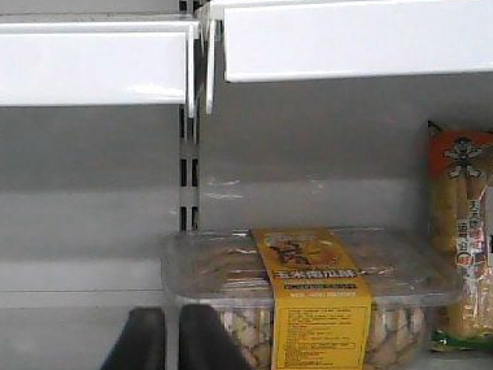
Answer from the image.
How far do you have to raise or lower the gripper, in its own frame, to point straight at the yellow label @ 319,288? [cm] Shift 17.6 cm down.
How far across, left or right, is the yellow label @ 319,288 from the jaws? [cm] Looks like 11.8 cm right.
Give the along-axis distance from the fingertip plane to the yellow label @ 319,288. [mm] 332 mm more.
